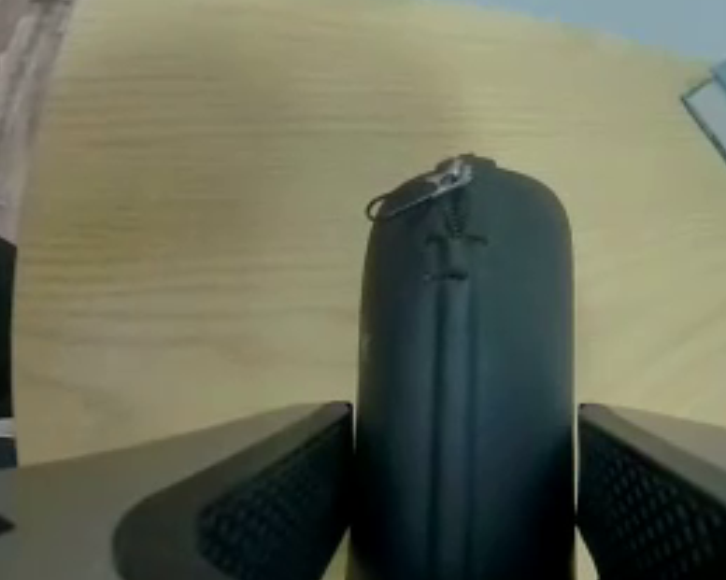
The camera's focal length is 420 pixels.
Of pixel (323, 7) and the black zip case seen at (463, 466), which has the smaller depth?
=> The black zip case seen at (463, 466).
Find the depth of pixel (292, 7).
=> 17.7 cm.
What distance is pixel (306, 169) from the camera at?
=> 15.9 cm.
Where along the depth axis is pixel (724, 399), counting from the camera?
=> 17.1 cm.
